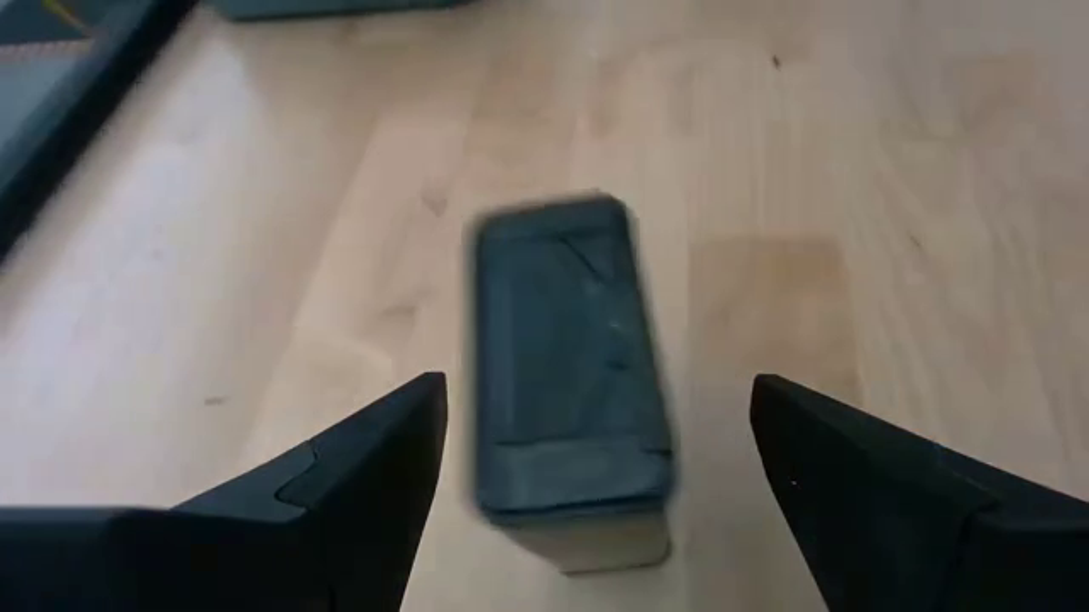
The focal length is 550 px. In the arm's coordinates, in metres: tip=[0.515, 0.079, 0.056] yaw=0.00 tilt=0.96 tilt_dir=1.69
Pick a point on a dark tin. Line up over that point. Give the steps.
Dark tin: at (567, 361)
Where the gripper would land: (599, 407)
Error right in the image ≈ -0.002 m
Error up in the image ≈ -0.005 m, ignoring height (the point only appears above the landing spot because of the viewpoint)
Image right, in the arm's axes = (cos(yaw), sin(yaw)) = (cos(0.00), sin(0.00)) = (1.000, 0.000)
Image up, in the arm's axes = (-sin(yaw), cos(yaw)) = (0.000, 1.000)
Move = error right × image right + error up × image up = -0.002 × (1.000, 0.000) + (-0.005) × (0.000, 1.000) = (-0.002, -0.005) m
New position = tip + move = (0.515, 0.079) + (-0.002, -0.005) = (0.513, 0.074) m
Distance to move = √((-0.002)² + (-0.005)²) = 0.005 m
Lined up before the move (within 0.02 m)? 0.005 < 0.02, so yes
